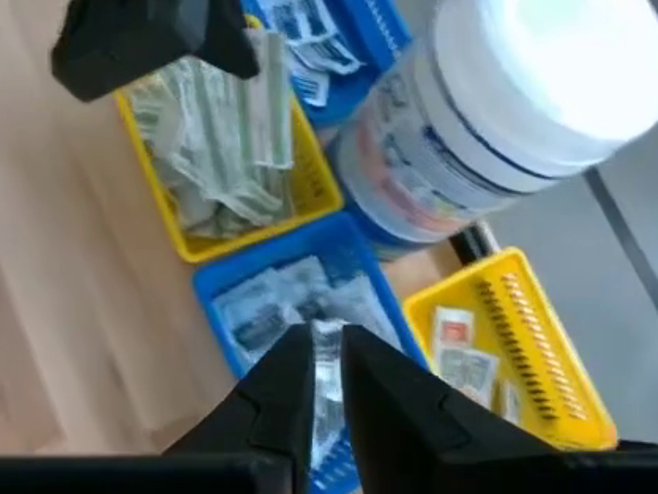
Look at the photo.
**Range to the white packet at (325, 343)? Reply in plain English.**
32.2 cm.

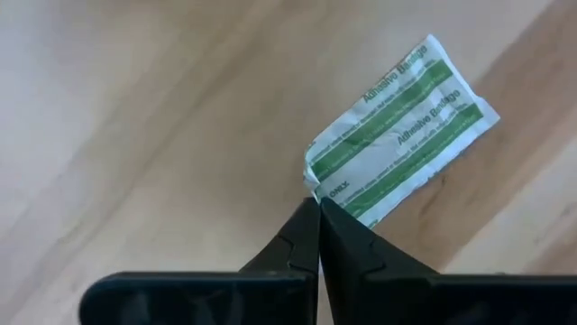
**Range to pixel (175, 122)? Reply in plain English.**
8.4 cm.

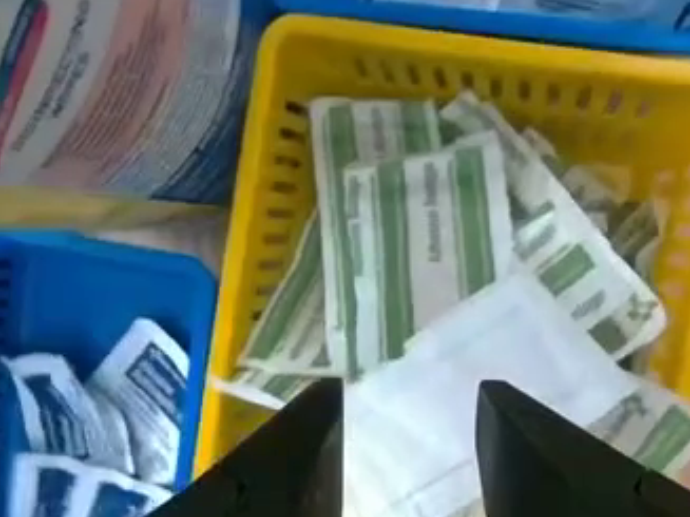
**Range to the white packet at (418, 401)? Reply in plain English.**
15.5 cm.

